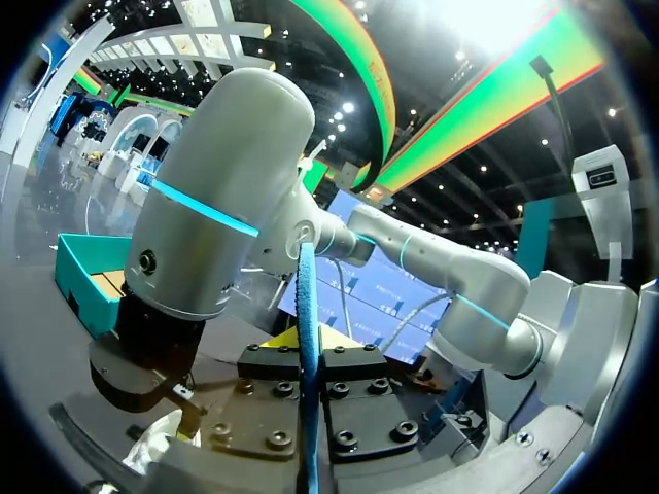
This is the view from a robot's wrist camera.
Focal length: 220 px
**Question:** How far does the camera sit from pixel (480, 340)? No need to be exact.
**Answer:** Around 23 centimetres.

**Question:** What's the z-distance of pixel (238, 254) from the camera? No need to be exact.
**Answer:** Looks like 15 centimetres.

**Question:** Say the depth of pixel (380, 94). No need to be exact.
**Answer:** I'd estimate 355 centimetres.

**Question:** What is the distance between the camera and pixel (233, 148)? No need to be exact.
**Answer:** Close to 12 centimetres.

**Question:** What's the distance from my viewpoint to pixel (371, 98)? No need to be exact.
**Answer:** It's roughly 359 centimetres from the lens.

